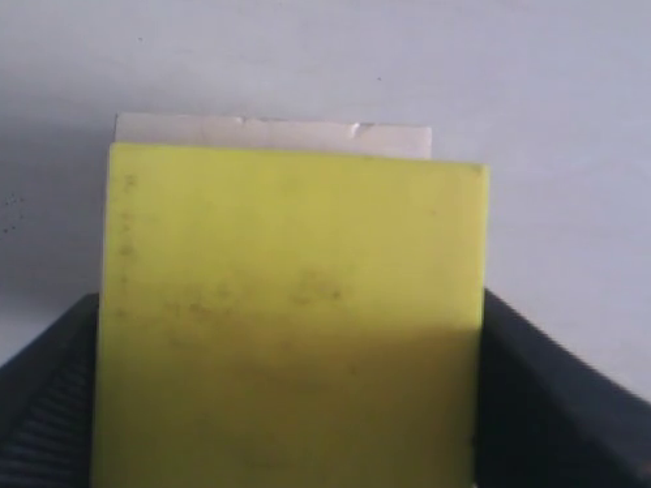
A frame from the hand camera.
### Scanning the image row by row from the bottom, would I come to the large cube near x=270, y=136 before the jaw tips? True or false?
false

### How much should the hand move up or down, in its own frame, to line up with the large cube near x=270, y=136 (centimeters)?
up 2 centimeters

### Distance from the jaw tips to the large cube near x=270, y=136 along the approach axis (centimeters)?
~5 centimeters

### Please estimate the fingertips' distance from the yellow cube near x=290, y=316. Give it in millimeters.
~21 millimeters

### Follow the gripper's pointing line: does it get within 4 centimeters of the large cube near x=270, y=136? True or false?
true

